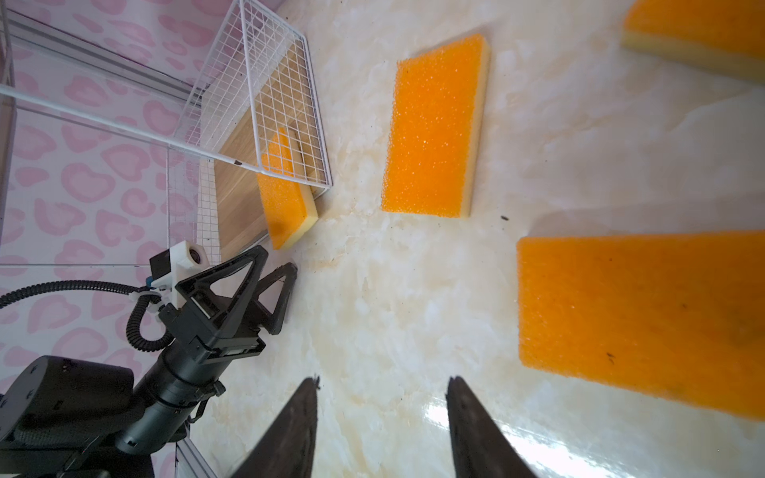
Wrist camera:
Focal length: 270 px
Operator: How far must the jaws travel forward to reach the level of the orange sponge seen at <675, 32>? Give it in millimeters.
Robot: 83
Operator: For the next grasp on the orange sponge seen at <675, 32>, shift left or shift right?
Robot: right
Operator: How far above or below the gripper's pointing line is the orange sponge seen at <675, 32> in the wrist camera image? Give it in millimeters. Use signs: + is down.
Robot: -112
